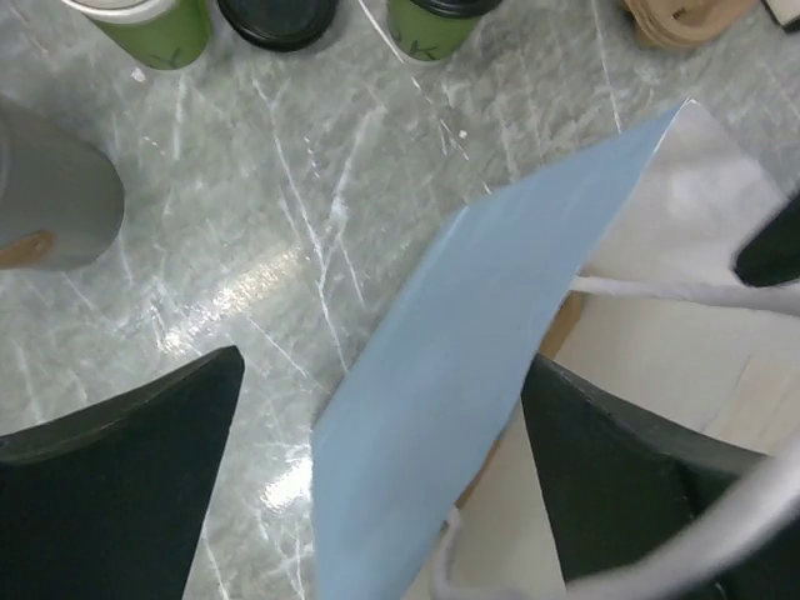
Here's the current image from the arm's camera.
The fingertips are 9.9 inches off the table.
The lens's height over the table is 15.8 inches.
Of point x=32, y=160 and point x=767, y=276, point x=32, y=160 is lower.
